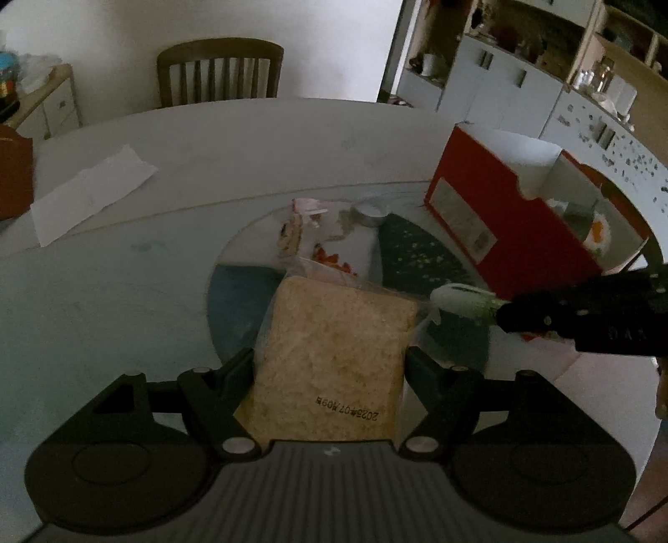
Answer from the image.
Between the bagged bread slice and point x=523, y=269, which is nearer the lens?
The bagged bread slice
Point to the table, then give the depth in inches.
x=250, y=158, 13.9 inches
